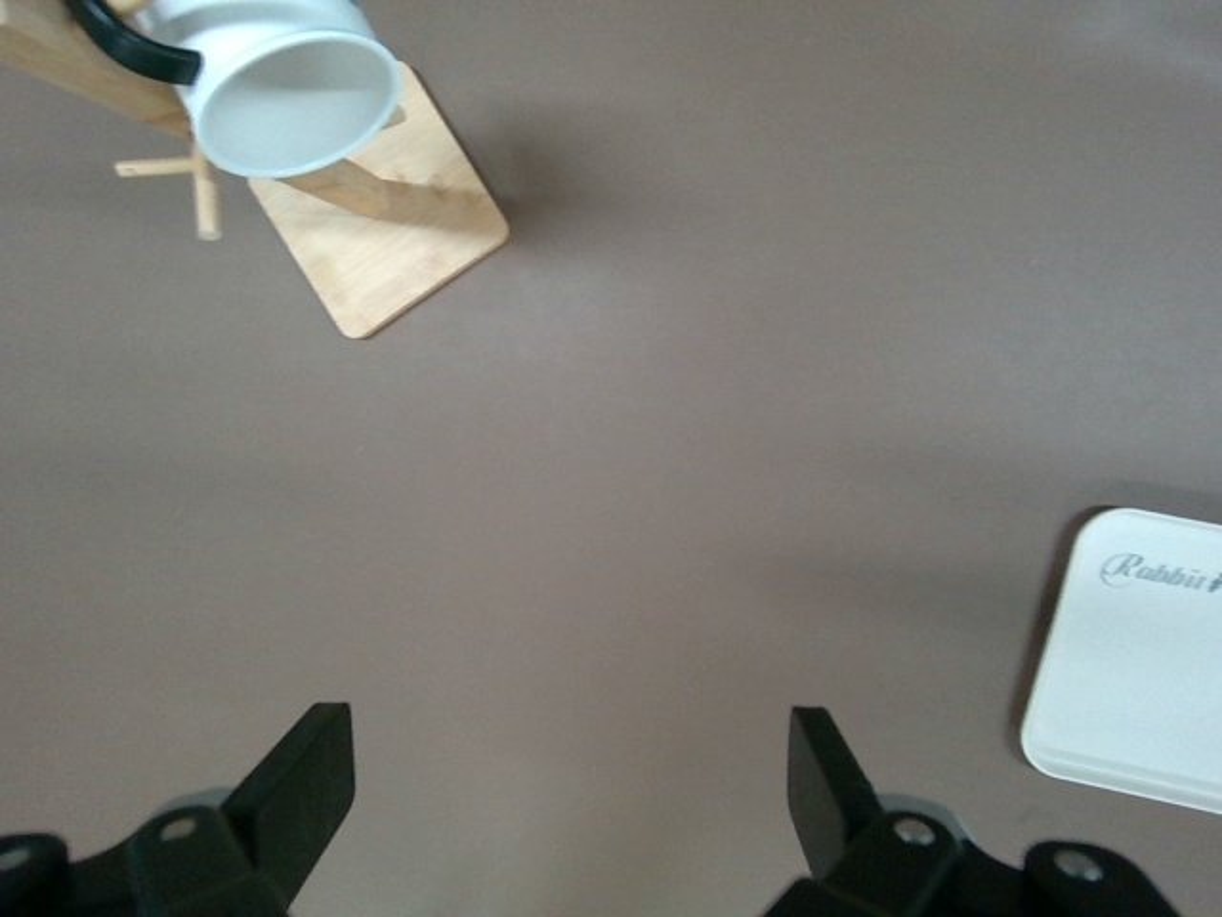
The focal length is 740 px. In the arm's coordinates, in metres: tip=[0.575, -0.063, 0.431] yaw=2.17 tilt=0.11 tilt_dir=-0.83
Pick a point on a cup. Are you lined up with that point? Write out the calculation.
Cup: at (287, 85)
Spot straight below the gripper: (666, 486)
Gap right in the image ≈ -0.148 m
Gap up in the image ≈ 0.214 m
Image right, in the arm's axes = (cos(yaw), sin(yaw)) = (cos(2.17), sin(2.17)) = (-0.564, 0.826)
Image up, in the arm's axes = (-sin(yaw), cos(yaw)) = (-0.826, -0.564)
Move = gap right × image right + gap up × image up = -0.148 × (-0.564, 0.826) + 0.214 × (-0.826, -0.564) = (-0.093, -0.243) m
Goal = tip + move = (0.575, -0.063) + (-0.093, -0.243) = (0.482, -0.306) m
Length of the move = √((-0.093)² + (-0.243)²) = 0.260 m
Lined up (within 0.02 m)? 0.260 ≥ 0.02, so no
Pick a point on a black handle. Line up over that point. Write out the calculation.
Black handle: at (149, 58)
Spot straight below the gripper: (666, 486)
Gap right in the image ≈ -0.182 m
Gap up in the image ≈ 0.210 m
Image right, in the arm's axes = (cos(yaw), sin(yaw)) = (cos(2.17), sin(2.17)) = (-0.564, 0.826)
Image up, in the arm's axes = (-sin(yaw), cos(yaw)) = (-0.826, -0.564)
Move = gap right × image right + gap up × image up = -0.182 × (-0.564, 0.826) + 0.210 × (-0.826, -0.564) = (-0.071, -0.269) m
Goal = tip + move = (0.575, -0.063) + (-0.071, -0.269) = (0.504, -0.332) m
Length of the move = √((-0.071)² + (-0.269)²) = 0.278 m
Lined up before moving (within 0.02 m)? 0.278 ≥ 0.02, so no
